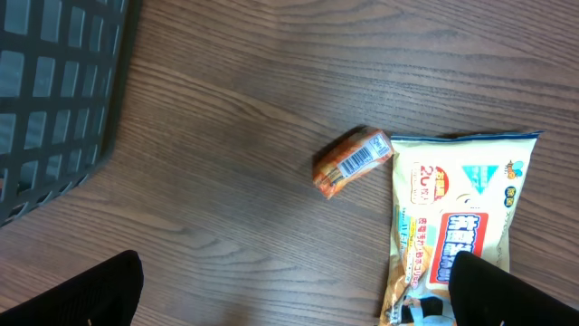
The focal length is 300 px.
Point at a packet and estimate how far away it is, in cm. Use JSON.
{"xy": [459, 176], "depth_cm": 29.0}
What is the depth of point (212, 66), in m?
0.296
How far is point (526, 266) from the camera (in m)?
0.315
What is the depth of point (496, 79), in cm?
28.0
